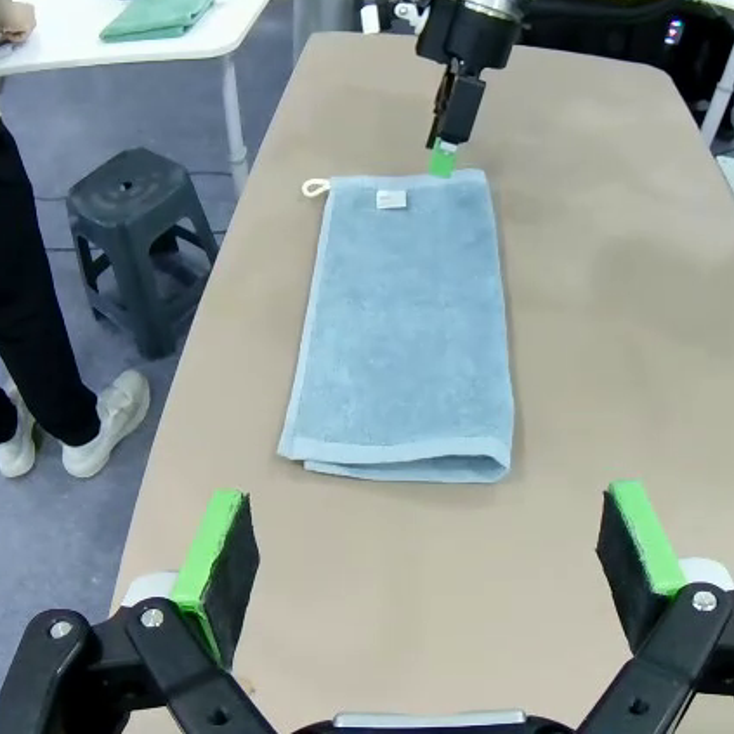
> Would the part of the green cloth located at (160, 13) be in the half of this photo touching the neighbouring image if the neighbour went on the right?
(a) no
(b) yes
(a) no
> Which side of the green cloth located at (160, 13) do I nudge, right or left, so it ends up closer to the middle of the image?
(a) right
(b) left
(b) left
